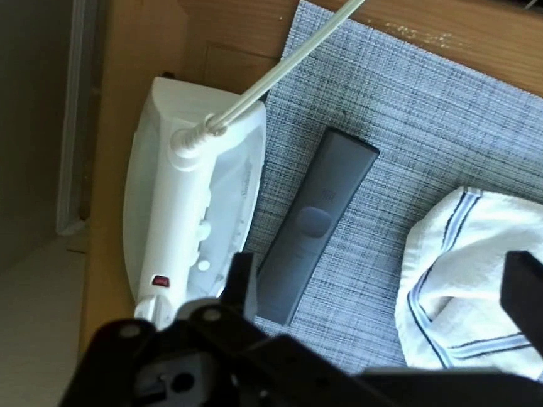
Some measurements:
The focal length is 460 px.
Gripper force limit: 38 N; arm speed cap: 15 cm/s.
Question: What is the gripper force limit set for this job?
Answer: The gripper force limit is 38 N.

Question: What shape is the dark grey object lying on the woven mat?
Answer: A long, thin rectangle

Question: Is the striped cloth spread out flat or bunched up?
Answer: The striped cloth is bunched up.

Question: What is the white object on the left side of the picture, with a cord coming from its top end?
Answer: A clothes iron

Question: From where this photo was taken, how far away is the mat seen at 378,87?
Answer: roughly 41.2cm

Question: What is the depth value of the spot at 136,112?
Answer: roughly 41.5cm

Question: What's the depth of the spot at 32,299 in this frame?
Answer: roughly 75.4cm

